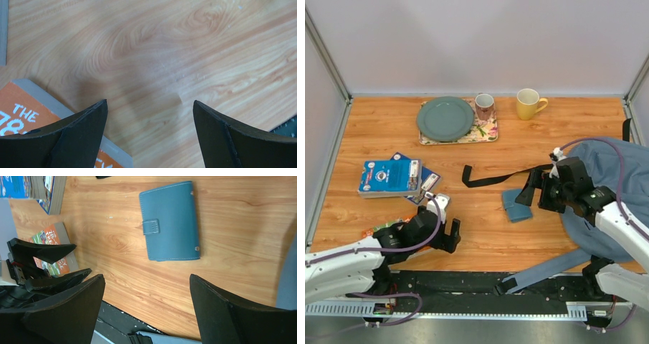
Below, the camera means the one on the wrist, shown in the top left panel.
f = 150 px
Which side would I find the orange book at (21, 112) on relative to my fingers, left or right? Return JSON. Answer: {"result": "left"}
